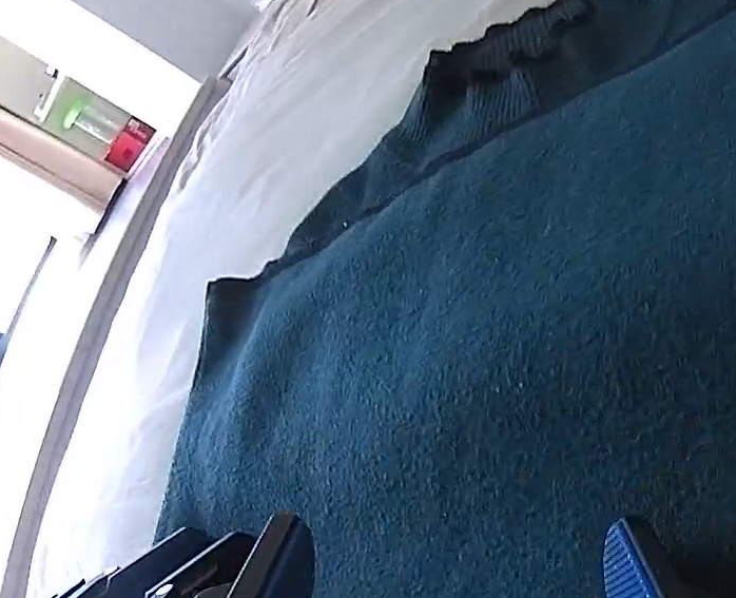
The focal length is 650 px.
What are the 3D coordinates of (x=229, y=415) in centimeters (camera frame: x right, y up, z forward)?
(-7.4, -5.9, 33.5)

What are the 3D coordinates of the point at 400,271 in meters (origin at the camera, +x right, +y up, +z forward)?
(0.013, 0.011, 0.262)

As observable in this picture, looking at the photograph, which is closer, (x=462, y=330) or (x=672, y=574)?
(x=672, y=574)

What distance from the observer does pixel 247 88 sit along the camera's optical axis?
3.081ft

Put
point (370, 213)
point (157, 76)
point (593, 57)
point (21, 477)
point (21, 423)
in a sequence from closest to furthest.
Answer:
point (593, 57) < point (370, 213) < point (21, 477) < point (21, 423) < point (157, 76)

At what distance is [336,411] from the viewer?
252mm

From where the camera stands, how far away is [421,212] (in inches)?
10.60

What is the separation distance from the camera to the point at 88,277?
198.4 centimetres

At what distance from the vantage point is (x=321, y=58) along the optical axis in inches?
25.60

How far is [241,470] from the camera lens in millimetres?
297

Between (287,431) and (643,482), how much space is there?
17.5cm

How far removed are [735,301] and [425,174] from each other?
0.649 ft

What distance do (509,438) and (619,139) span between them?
102 millimetres

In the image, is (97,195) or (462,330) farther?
(97,195)

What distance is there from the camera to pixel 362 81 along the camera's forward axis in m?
0.488

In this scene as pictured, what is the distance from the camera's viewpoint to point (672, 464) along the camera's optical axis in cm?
13.0

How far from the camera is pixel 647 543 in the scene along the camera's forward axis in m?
0.099

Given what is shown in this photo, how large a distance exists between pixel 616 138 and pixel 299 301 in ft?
0.591

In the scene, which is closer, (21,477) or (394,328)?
(394,328)

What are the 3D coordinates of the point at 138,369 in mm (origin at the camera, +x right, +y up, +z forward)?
(-220, -63, 595)

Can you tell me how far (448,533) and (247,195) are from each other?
0.453m

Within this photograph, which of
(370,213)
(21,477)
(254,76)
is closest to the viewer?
(370,213)

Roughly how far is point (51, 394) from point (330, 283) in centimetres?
153.0
